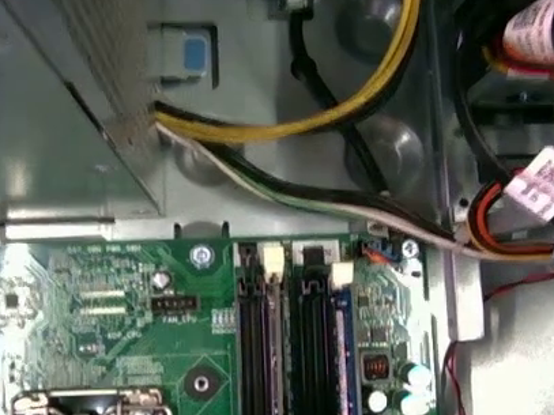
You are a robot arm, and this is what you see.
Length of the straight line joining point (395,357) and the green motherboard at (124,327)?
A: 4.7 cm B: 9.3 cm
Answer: B
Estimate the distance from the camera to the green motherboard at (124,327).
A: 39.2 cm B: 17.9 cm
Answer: B
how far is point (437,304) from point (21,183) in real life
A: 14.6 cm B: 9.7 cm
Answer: A
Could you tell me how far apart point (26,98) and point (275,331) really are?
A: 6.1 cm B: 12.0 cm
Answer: B
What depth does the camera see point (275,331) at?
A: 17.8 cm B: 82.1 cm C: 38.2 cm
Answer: A
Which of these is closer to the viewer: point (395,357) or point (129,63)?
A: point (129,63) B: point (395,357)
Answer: A
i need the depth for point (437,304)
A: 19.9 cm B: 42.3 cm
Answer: A
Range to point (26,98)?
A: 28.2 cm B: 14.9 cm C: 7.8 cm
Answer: C
